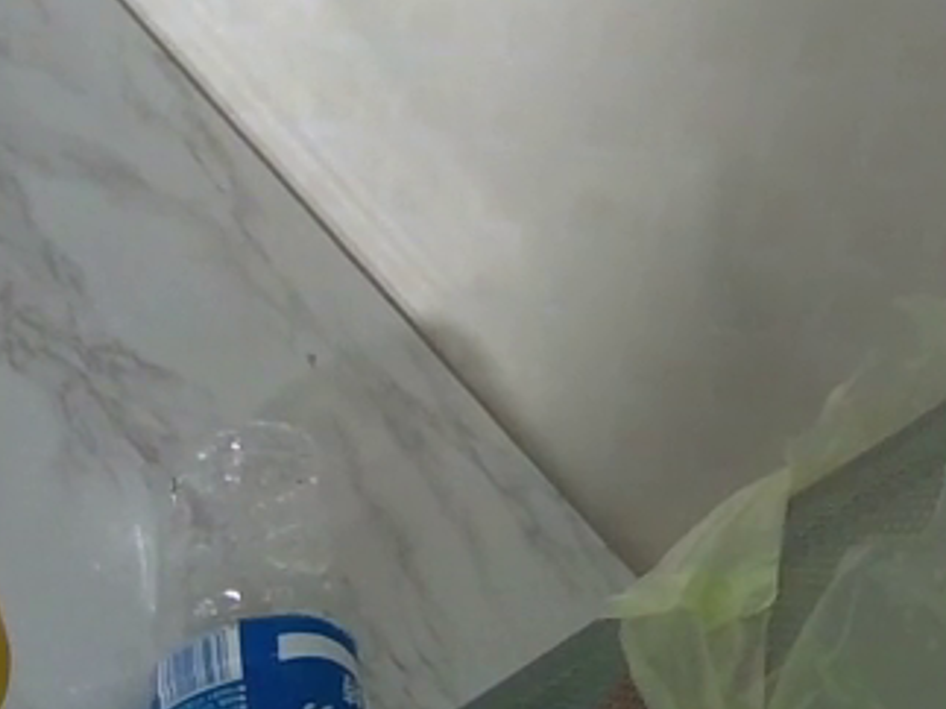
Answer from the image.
Suppose you trimmed away the left half of the picture. Would most of the white-capped bottle @ (256, 707) remain?

no

If a printed copy of the photo were rotated by 180 degrees once, where would the white-capped bottle @ (256, 707) be, left or right?

right

